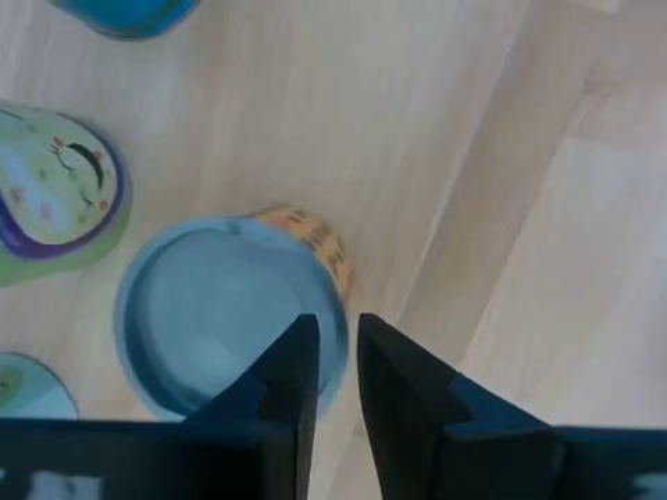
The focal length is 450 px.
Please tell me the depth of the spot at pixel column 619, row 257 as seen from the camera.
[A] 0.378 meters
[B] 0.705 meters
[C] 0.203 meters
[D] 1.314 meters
[C]
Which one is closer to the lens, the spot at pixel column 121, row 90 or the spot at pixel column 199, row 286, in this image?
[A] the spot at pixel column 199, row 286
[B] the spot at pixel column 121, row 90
[A]
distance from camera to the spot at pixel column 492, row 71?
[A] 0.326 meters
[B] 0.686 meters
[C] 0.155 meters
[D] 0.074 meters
[C]
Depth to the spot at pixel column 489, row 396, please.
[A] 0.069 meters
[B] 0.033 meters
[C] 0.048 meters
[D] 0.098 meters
[A]
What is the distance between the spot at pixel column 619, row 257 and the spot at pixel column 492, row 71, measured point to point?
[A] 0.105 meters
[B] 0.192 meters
[A]
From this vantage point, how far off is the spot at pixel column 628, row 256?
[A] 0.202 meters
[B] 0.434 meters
[A]
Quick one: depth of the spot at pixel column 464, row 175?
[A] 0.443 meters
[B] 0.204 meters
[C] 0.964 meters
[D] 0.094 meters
[B]
